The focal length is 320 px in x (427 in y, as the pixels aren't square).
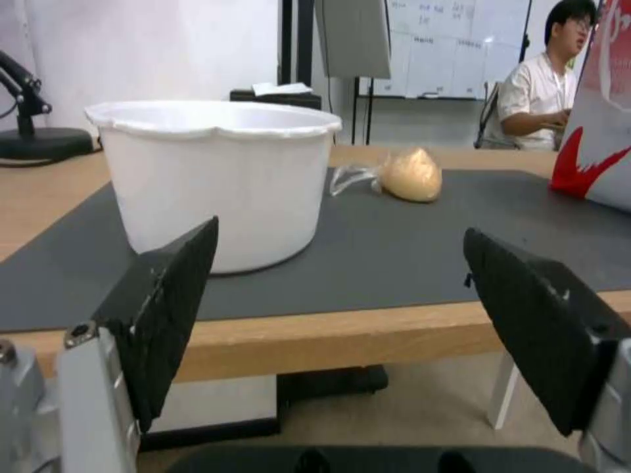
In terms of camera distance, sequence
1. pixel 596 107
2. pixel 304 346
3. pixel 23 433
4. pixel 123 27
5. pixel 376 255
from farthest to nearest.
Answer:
pixel 123 27 → pixel 596 107 → pixel 376 255 → pixel 304 346 → pixel 23 433

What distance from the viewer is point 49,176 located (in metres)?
0.473

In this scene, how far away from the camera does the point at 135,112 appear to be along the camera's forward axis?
0.331 metres

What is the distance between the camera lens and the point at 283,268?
28.9 centimetres

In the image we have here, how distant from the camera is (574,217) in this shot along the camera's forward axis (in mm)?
447

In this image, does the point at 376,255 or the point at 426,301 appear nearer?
the point at 426,301

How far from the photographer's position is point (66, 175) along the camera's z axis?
478mm

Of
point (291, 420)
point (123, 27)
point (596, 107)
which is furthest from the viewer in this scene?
point (291, 420)

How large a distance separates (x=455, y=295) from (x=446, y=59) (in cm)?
308.9

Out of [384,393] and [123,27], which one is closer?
[123,27]

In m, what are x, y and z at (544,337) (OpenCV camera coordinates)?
(0.062, 0.021, 0.084)

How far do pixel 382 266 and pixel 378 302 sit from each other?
5.1 cm

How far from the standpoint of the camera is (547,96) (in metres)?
1.944

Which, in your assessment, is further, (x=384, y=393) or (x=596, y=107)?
(x=384, y=393)

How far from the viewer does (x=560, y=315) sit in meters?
0.079

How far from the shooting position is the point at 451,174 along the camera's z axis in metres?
0.623

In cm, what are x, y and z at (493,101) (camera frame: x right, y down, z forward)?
(120.2, -67.2, 211.4)

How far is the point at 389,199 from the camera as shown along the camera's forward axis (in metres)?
0.461

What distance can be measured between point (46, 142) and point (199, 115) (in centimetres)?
35.5

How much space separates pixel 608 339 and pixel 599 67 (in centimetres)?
57.4

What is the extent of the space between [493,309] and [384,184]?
1.217 ft

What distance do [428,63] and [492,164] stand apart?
2434 millimetres

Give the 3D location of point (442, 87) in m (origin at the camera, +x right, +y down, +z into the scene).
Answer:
(1.178, -1.022, 2.923)
